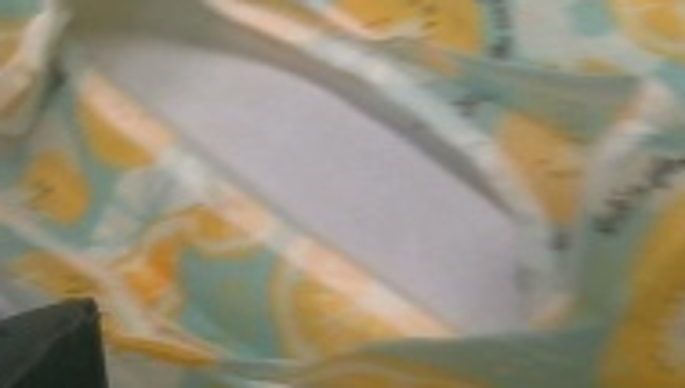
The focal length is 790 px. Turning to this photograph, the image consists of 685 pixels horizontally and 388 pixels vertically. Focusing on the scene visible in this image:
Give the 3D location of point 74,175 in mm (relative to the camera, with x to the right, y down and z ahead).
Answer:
(-72, -4, 223)

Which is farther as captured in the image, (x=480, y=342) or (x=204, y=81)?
(x=204, y=81)

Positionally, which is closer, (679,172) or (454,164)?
(679,172)

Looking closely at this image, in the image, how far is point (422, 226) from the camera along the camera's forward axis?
7.58 inches

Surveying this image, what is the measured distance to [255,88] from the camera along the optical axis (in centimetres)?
23.6

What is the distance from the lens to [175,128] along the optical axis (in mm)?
230

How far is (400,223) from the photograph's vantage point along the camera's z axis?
0.195 m

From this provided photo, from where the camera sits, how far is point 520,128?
0.197 metres

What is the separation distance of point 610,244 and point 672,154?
0.84 inches

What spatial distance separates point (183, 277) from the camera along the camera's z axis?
0.191 meters

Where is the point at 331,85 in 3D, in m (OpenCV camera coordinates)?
(-0.002, -0.030, 0.231)

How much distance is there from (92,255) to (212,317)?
41mm

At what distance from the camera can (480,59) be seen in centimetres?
20.9

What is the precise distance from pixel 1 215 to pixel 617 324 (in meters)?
0.169

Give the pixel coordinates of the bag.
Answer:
[675, 117]

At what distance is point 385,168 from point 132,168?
0.216ft

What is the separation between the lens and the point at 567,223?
18.0 cm

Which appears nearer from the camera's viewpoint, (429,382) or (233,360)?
(429,382)
